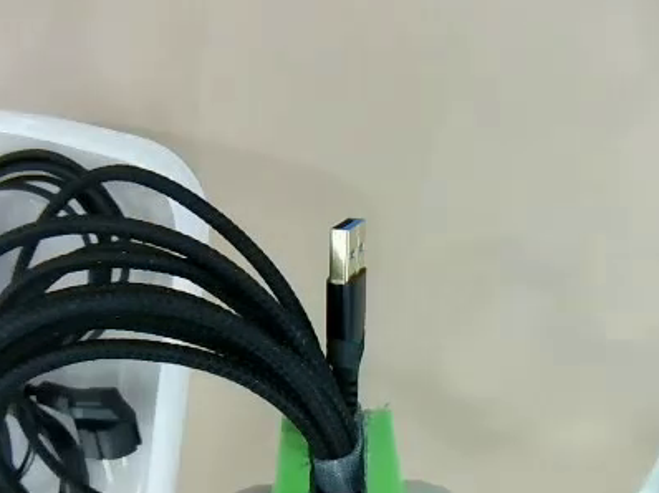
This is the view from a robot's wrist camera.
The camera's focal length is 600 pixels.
**Question:** What depth does the camera see point (522, 121) at (centimetres)?
**Answer:** 33.9

**Question:** Depth reading at point (90, 424) (centimetres)?
**Answer:** 30.6

**Question:** Range to point (595, 449) (centimetres)?
**Answer:** 37.9

**Question:** Looking at this photo, what's the depth of point (222, 71) (centimetres)?
**Answer:** 32.8

**Question:** What's the depth to point (313, 450) (centimetres)?
**Answer:** 12.7

**Question:** Let me check the distance from point (222, 71) to point (621, 288). (in centimetres)
**Answer:** 28.1

**Question:** please estimate depth for point (621, 288)
(in centimetres)
**Answer:** 35.9

**Question:** i need the depth for point (235, 171)
(in centimetres)
**Answer:** 33.8

